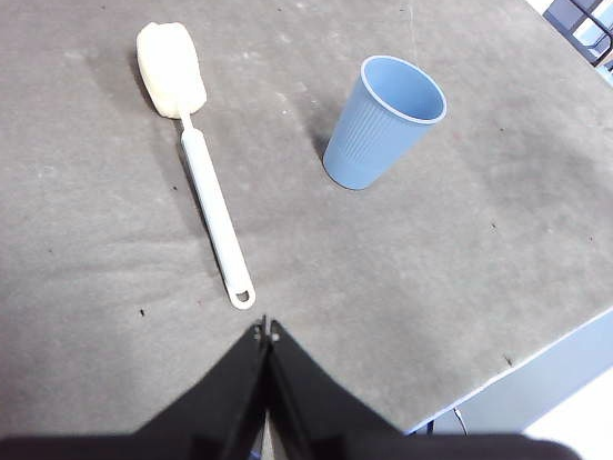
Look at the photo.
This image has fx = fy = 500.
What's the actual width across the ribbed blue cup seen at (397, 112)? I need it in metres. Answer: 0.070
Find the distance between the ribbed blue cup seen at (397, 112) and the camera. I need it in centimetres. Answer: 41.3
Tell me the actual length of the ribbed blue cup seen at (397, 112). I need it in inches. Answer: 4.9
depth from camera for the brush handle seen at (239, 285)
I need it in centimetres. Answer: 38.4
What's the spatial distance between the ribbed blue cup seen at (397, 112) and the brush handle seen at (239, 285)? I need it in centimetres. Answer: 19.0
